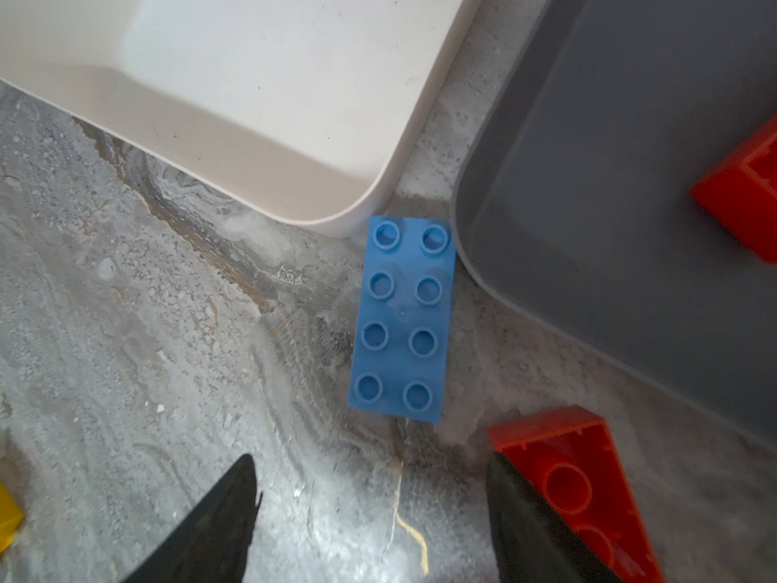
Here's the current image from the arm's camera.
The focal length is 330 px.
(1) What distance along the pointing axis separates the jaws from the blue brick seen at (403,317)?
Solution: approx. 0.032 m
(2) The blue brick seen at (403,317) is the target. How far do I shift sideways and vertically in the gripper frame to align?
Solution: 0.013 m to the right, 0.029 m up
